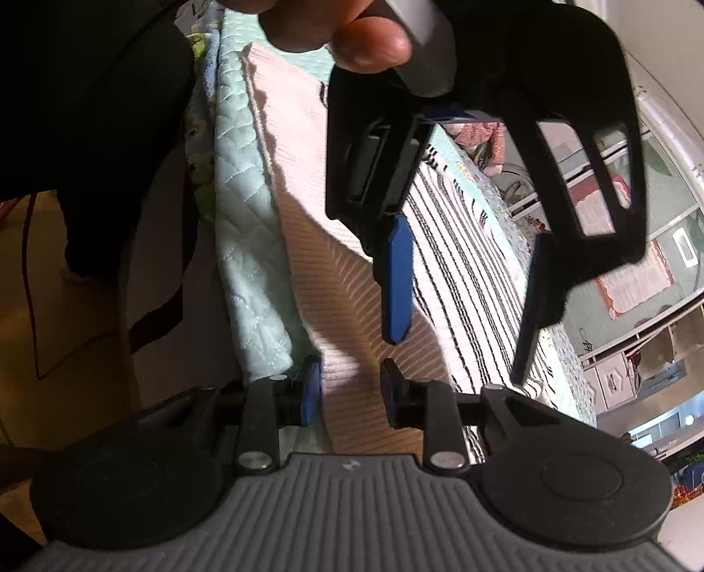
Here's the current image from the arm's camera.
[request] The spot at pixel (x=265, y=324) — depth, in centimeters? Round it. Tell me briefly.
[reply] About 13 cm from the camera.
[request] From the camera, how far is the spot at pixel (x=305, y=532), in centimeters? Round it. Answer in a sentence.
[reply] The depth is 4 cm.
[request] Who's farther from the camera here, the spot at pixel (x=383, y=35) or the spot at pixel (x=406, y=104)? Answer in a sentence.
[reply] The spot at pixel (x=406, y=104) is more distant.
